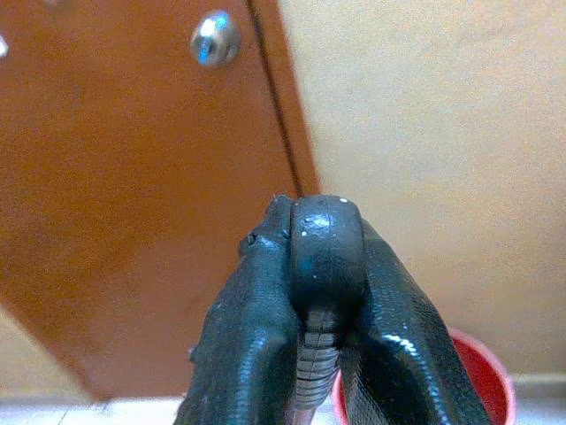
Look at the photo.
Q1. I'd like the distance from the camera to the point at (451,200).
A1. 0.568 meters

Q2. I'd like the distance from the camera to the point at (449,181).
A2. 0.550 meters

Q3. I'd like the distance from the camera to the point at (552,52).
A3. 0.436 meters

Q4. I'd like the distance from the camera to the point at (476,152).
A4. 0.518 meters

